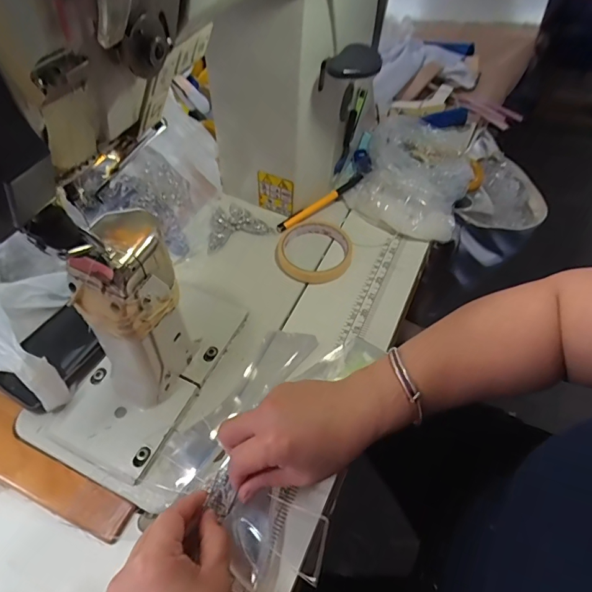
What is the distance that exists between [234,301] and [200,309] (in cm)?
4.1

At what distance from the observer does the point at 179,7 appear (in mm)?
221

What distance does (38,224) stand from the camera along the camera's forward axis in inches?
9.75

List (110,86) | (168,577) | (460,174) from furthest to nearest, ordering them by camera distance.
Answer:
(460,174)
(168,577)
(110,86)

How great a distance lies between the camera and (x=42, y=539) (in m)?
0.361

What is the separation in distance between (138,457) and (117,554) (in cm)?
7.3

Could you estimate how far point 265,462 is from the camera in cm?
30.0

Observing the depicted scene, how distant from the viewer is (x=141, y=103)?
249 mm

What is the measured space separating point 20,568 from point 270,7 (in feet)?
1.666

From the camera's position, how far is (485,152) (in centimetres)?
65.9

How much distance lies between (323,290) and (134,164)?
31.8 cm

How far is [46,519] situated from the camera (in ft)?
1.217

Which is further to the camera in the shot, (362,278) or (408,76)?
(408,76)

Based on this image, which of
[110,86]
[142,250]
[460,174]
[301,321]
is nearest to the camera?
[110,86]

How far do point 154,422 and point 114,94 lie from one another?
0.932 feet

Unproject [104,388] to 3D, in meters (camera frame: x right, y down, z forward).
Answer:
(-0.184, 0.089, 0.420)

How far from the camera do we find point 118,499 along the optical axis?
1.226 feet

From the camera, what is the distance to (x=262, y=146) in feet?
1.660

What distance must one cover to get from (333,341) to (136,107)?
29.0 cm

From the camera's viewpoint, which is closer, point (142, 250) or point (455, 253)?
point (142, 250)

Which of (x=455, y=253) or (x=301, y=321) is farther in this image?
(x=455, y=253)

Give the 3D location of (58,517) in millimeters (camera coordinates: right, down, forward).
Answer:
(-199, 186, 367)

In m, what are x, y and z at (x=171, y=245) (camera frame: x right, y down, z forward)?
(-0.151, -0.061, 0.528)
